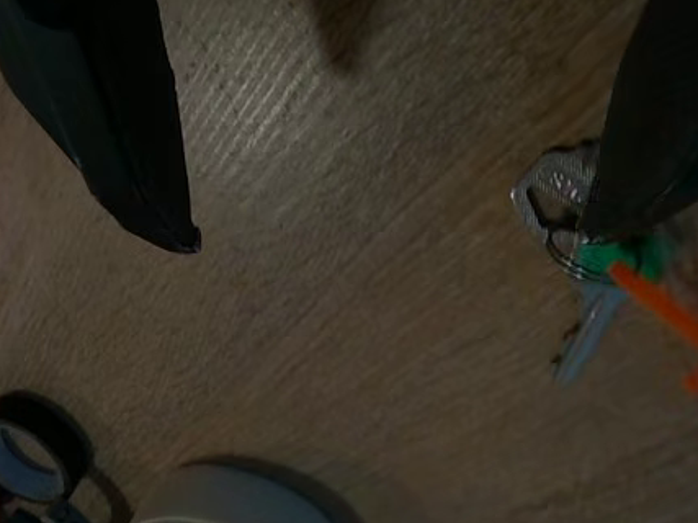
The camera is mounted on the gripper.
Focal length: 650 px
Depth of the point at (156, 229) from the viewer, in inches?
3.7 in, roughly.

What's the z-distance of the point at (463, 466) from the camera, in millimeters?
About 199 mm.

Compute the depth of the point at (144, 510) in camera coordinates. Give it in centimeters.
Approximately 23.0 cm.

